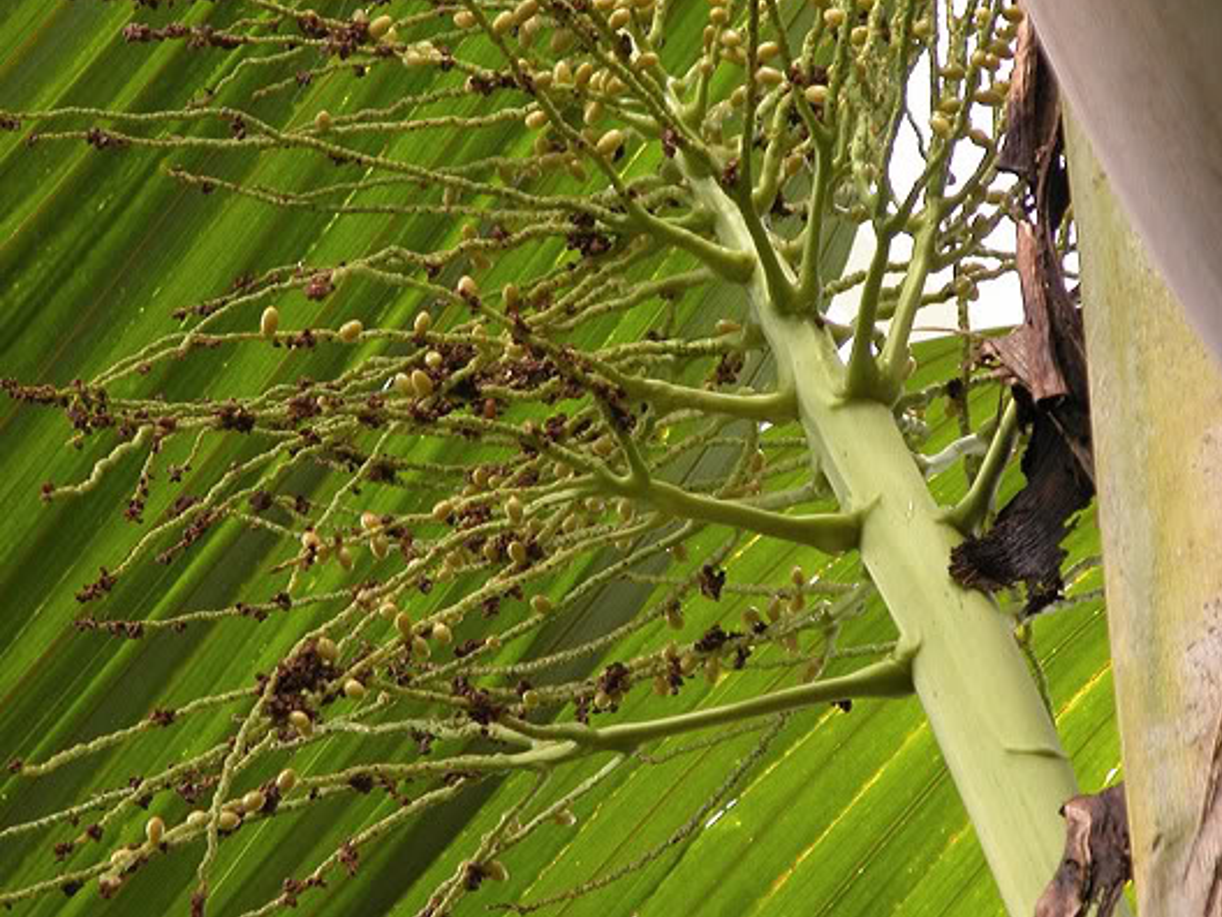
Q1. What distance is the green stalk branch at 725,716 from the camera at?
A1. 161.8 centimeters

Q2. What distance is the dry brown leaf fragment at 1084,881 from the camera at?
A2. 131.2 centimeters

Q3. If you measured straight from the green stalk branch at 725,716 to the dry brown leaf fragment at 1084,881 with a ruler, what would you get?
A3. 34.2 centimeters

